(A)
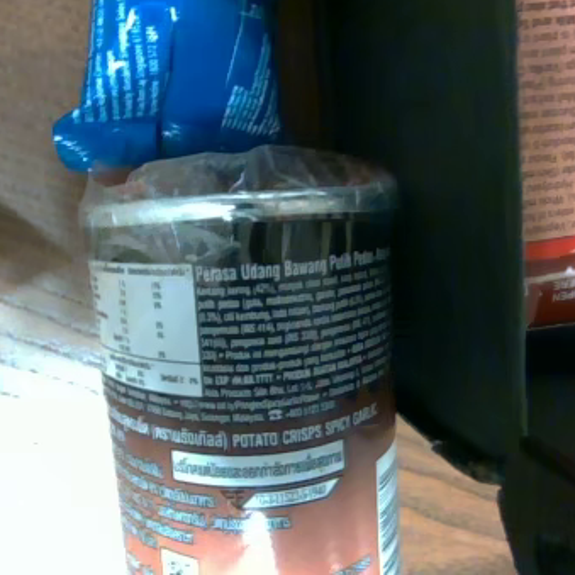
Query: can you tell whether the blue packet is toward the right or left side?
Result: left
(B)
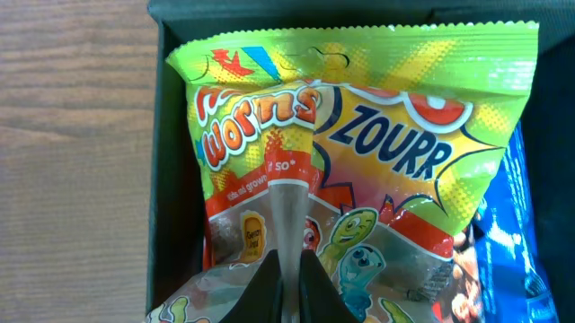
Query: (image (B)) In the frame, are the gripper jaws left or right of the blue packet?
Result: left
